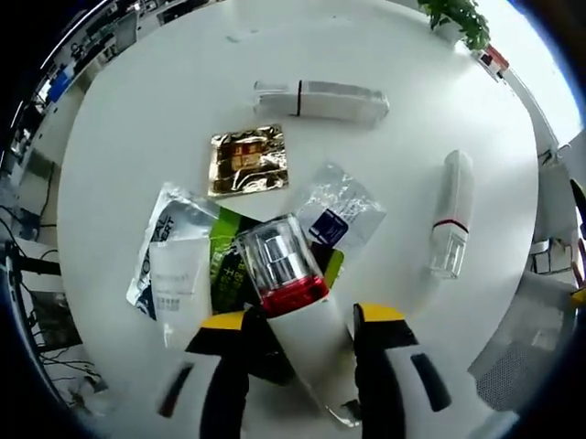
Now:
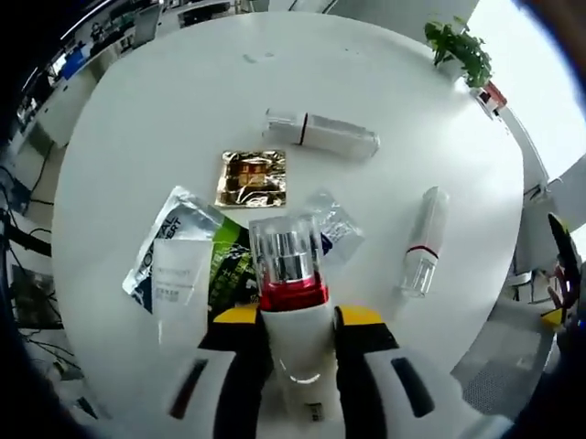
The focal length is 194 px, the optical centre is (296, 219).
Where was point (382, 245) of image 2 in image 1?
[405, 220]
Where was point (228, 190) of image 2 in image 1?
[221, 177]
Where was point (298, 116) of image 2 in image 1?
[290, 85]
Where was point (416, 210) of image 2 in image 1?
[439, 178]
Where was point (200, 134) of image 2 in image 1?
[186, 123]
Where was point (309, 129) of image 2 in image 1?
[306, 96]
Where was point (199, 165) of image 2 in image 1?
[188, 156]
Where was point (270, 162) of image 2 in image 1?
[266, 139]
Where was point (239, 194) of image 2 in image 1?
[234, 179]
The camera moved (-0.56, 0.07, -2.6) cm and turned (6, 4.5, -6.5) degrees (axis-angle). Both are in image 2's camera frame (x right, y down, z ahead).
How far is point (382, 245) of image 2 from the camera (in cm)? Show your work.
Same point in image 1: (405, 220)
Lens distortion: too large to triangulate
Depth ≈ 17.6 cm
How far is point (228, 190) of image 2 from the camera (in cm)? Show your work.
Same point in image 1: (221, 177)
Lens distortion: small
Corrected for the turn = (221, 177) rotated by (-6, -4.5, 6.5) degrees = (209, 188)
Shift in x = 209 - 228 = -19 px
Pixels from centre = 209 - 296 = -87 px
Depth = (focal length * move right - pixels from centre * move ahead) / shift = (194 * (-0.56) - (-87) * (-2.6)) / (-19) = (-108.64 - 226.2) / (-19) = -334.84 / (-19) = 17.6 cm
